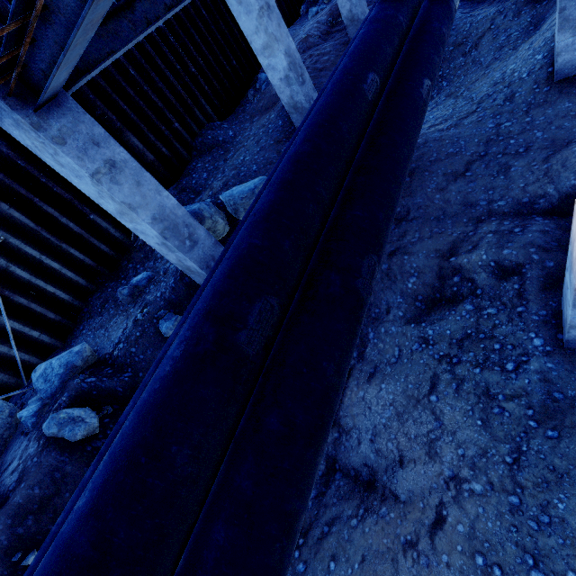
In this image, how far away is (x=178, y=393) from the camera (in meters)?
1.77

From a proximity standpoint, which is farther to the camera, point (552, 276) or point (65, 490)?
point (65, 490)

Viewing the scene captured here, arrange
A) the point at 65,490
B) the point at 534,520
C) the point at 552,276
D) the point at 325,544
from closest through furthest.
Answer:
the point at 534,520 → the point at 325,544 → the point at 552,276 → the point at 65,490

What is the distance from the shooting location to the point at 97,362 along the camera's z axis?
18.4 ft

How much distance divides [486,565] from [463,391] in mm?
1425

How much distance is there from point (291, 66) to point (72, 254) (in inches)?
267

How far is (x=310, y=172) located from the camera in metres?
2.67

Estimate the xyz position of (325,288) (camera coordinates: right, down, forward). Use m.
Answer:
(0.33, 0.00, 2.52)

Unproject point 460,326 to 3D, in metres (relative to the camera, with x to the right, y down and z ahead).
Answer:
(2.17, 0.48, 3.62)

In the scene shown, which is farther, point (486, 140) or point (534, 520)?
point (486, 140)

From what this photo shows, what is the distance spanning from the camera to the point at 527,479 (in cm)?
237

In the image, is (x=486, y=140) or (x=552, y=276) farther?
(x=486, y=140)

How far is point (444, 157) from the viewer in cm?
529

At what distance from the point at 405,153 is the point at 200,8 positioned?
35.6ft

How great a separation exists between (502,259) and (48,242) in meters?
8.90

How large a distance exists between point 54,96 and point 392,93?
4131 millimetres

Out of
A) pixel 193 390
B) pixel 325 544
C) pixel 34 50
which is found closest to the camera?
pixel 193 390

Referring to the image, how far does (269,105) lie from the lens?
9797mm

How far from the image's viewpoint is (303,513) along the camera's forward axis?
1.95 metres

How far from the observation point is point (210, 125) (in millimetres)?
9781

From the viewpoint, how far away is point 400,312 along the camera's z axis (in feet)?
13.9

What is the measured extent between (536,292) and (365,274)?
7.24 feet

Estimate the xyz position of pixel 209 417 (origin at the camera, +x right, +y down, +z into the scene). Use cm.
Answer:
(-49, 80, 178)
